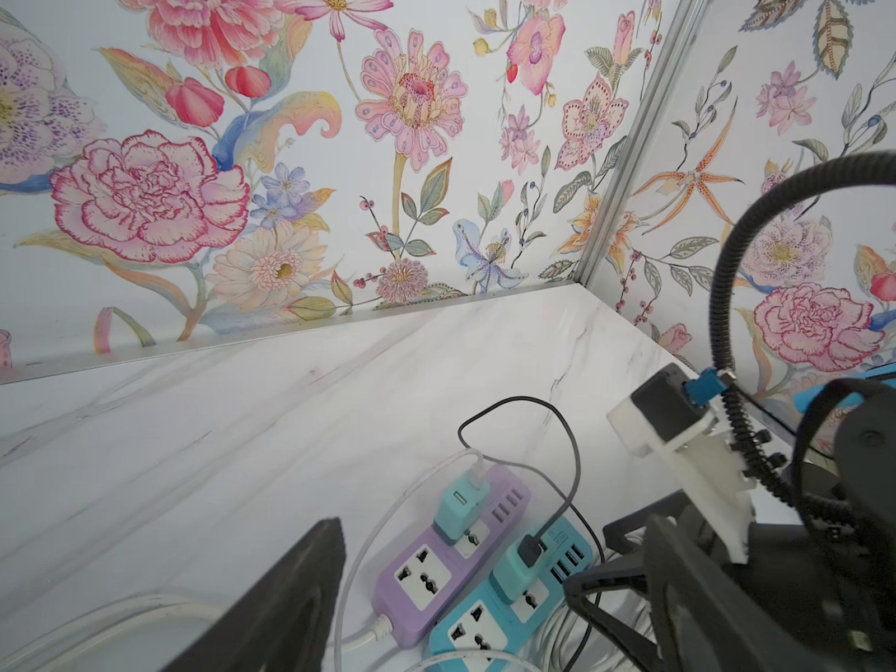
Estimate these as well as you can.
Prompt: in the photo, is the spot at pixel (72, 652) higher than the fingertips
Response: no

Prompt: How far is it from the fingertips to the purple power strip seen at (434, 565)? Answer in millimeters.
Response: around 246 mm

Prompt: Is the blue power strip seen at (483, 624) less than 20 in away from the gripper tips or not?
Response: yes

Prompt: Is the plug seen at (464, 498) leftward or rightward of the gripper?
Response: left

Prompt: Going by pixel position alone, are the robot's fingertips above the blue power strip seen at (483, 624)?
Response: yes

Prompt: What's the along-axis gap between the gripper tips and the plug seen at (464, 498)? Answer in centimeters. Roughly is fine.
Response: around 15 cm

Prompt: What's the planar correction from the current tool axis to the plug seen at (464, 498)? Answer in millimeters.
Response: left: 25 mm, down: 164 mm

